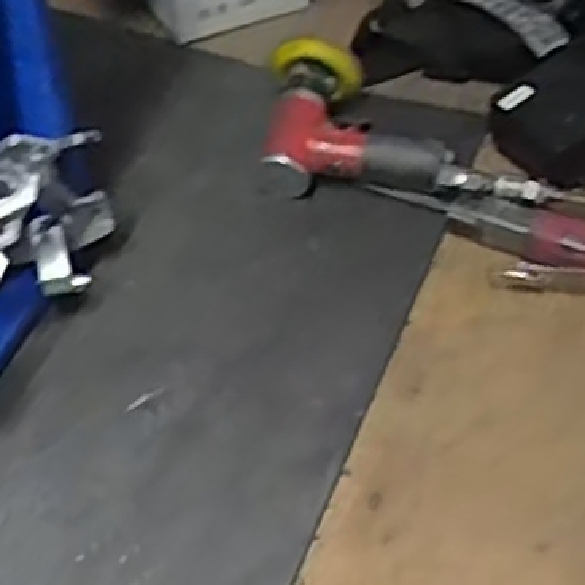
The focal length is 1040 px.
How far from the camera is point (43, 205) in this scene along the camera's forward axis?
658mm

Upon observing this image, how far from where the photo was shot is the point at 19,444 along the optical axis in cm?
62.0

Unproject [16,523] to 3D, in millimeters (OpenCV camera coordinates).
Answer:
(-156, 131, 585)

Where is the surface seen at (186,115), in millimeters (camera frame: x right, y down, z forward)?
(-82, -137, 804)

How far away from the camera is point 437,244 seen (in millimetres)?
719

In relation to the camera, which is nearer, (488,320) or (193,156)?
(488,320)

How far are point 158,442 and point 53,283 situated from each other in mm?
125

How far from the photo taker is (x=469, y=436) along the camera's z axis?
0.62 metres

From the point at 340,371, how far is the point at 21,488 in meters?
0.20

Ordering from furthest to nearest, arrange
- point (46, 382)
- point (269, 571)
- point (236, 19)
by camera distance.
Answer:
point (236, 19), point (46, 382), point (269, 571)

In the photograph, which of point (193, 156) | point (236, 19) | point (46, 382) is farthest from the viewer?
point (236, 19)

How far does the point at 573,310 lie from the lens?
67.2cm

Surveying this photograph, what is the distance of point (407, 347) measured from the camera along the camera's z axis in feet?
2.20

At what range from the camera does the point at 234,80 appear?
843 mm

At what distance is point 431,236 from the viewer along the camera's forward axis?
723mm

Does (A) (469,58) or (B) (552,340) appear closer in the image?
(B) (552,340)

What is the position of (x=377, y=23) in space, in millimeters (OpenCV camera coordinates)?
(70, -221, 853)

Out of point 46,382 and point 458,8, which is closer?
point 46,382

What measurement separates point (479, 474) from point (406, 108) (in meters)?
0.32

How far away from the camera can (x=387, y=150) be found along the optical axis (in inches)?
29.17

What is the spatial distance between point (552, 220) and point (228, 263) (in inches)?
8.71

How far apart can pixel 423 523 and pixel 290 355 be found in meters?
0.14

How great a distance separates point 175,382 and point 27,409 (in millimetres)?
92
